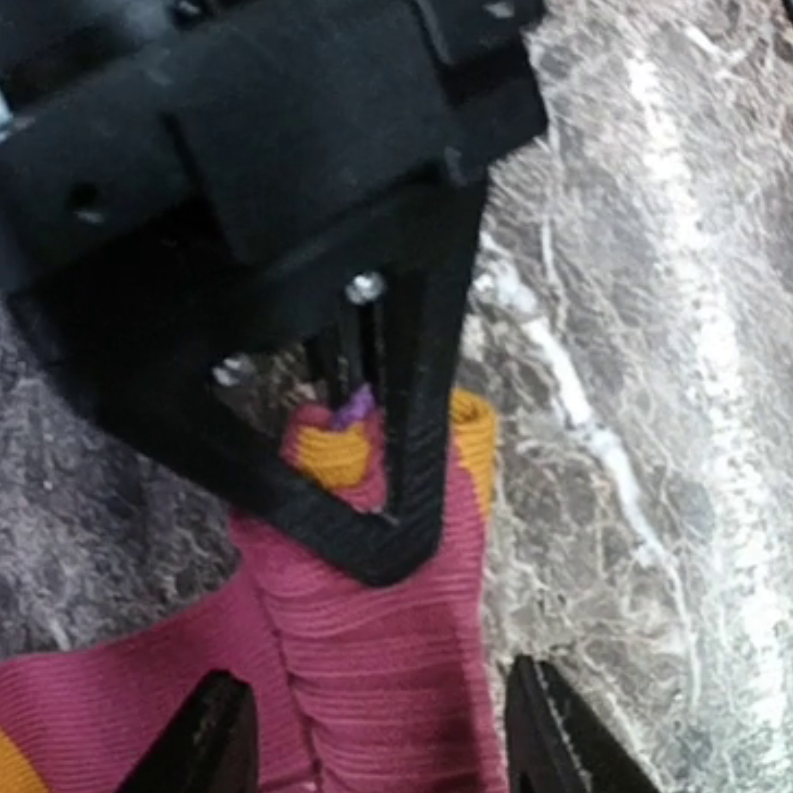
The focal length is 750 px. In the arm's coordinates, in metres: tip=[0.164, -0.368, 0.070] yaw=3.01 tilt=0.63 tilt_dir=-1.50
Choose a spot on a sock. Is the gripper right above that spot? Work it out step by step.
Sock: pixel (375, 724)
Going straight down, the gripper lands at: (412, 637)
Offset right in the picture ≈ -0.007 m
Offset up in the picture ≈ -0.016 m
Picture right, in the arm's axes = (cos(yaw), sin(yaw)) = (cos(3.01), sin(3.01)) = (-0.991, 0.131)
Picture up, in the arm's axes = (-sin(yaw), cos(yaw)) = (-0.131, -0.991)
Move = offset right × picture right + offset up × picture up = -0.007 × (-0.991, 0.131) + (-0.016) × (-0.131, -0.991) = (0.009, 0.015) m
Target = tip + move = (0.164, -0.368) + (0.009, 0.015) = (0.173, -0.353) m
Distance to move = √(0.009² + 0.015²) = 0.017 m
Lined up (within 0.02 m)? 0.017 < 0.02, so yes
